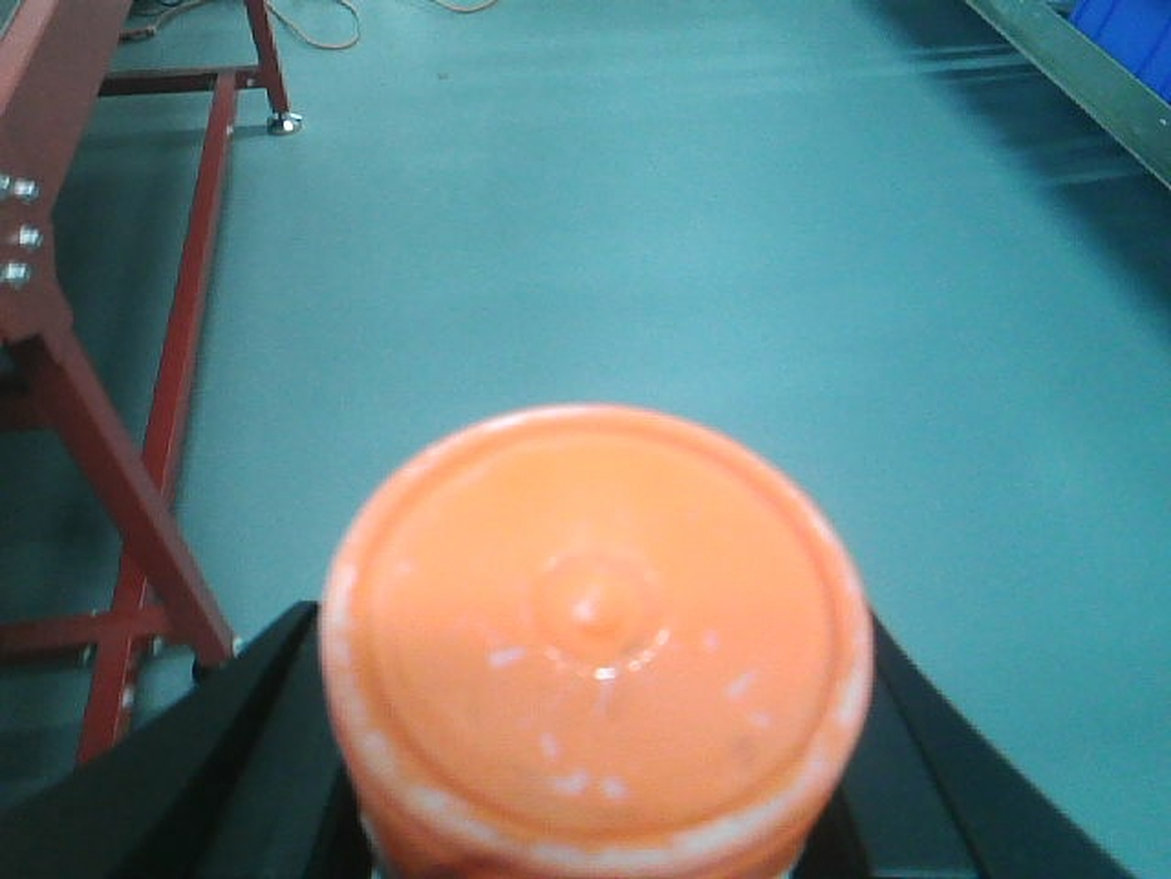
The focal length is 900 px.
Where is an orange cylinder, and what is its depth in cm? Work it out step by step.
Location: (595, 632)
Edge pixels: (321, 641), (871, 641)
Span in the image = 871 - 321 = 550 px
Real span ≈ 5.7 cm
Distance from the camera = focal length * real span / span in the image = 900 * 5.7 / 550 = 9.3 cm
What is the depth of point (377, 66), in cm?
227.0
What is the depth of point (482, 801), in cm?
8.4
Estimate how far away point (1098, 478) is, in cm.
144.0
